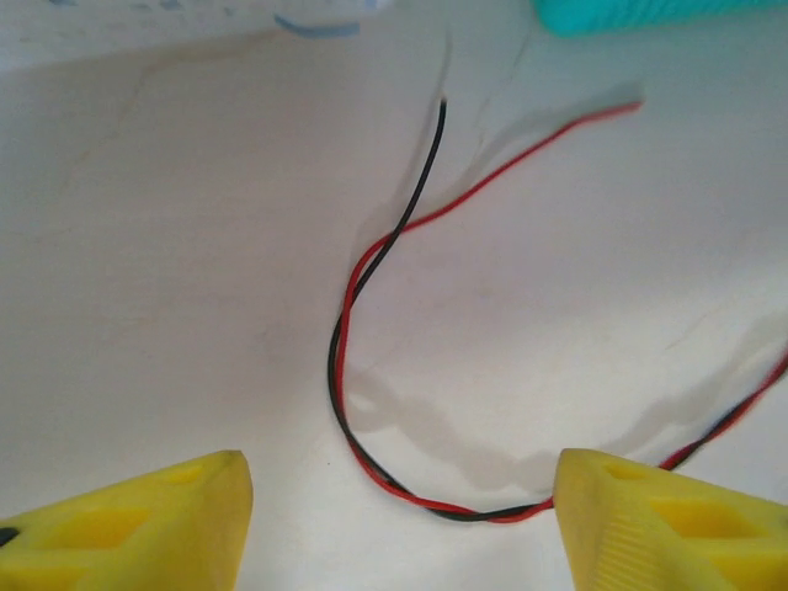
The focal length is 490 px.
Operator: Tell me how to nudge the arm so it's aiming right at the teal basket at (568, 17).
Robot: 8.1 cm to the right, 9.2 cm up
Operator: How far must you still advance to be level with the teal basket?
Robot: ~19.8 cm
